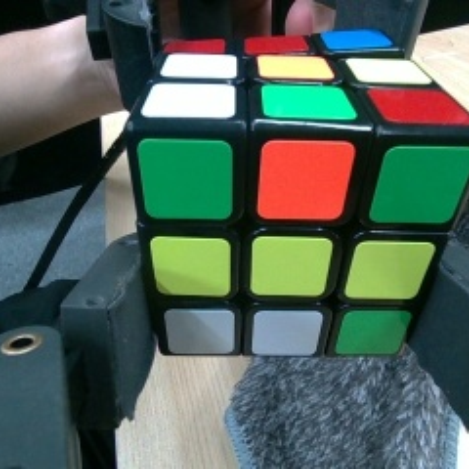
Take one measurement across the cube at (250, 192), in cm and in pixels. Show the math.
Physical size ≈ 5.7 cm
Endpoints: (133, 192), (468, 192)
Size in pixels = 468 - 133 = 335 px
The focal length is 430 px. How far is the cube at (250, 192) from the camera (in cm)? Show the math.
Distance = focal length × physical size / size in pixels = 430 × 5.7 / 335 = 7.3 cm
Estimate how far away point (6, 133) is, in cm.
27.8
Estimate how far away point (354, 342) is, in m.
0.092
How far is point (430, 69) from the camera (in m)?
0.444
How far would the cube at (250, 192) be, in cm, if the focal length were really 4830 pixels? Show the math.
Distance = focal length × physical size / size in pixels = 4830 × 5.7 / 335 = 82.2 cm
